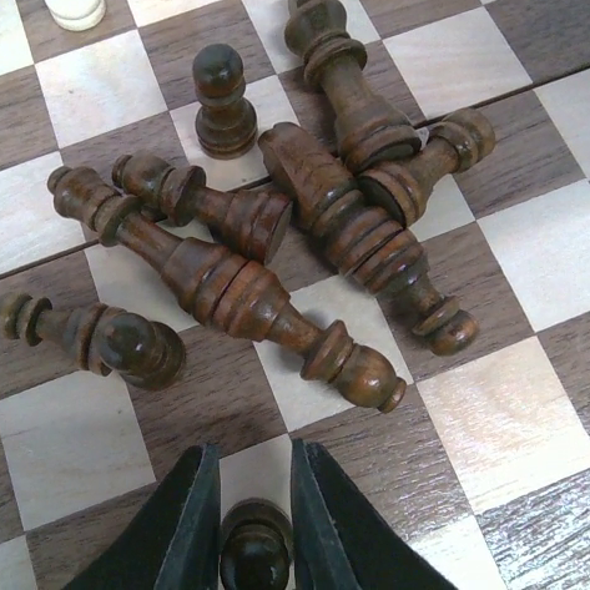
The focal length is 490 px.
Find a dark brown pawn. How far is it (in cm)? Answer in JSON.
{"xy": [105, 339], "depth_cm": 8.8}
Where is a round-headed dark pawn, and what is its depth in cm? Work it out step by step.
Pixel: (227, 115)
Endpoints: (221, 43), (228, 158)
Apparent size = √((228 - 221)² + (158 - 43)²) = 115 px
Actual size ≈ 2.7 cm
Depth = focal length × actual size / apparent size = 490 × 2.7 / 115 = 11.5 cm
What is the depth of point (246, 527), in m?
0.091
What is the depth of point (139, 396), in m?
0.111
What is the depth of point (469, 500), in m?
0.103
